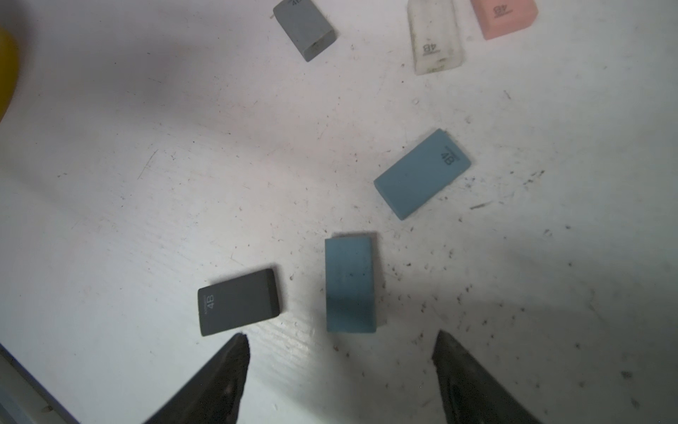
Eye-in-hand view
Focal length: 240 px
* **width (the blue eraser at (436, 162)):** 2.5 centimetres
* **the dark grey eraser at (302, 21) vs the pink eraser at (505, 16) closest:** the pink eraser
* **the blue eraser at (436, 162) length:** 4.5 centimetres
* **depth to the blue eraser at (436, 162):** 12.4 centimetres
